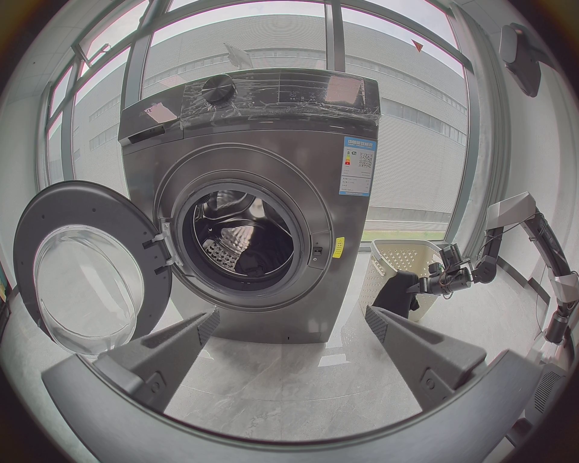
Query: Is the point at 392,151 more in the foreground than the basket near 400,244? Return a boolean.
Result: false
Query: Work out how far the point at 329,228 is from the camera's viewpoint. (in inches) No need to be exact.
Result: 13in
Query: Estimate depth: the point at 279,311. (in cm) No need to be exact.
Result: 45cm
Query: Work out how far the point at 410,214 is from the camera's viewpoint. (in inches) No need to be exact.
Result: 46in
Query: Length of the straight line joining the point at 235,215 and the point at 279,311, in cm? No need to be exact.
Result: 39cm
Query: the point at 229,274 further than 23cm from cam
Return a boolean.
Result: true
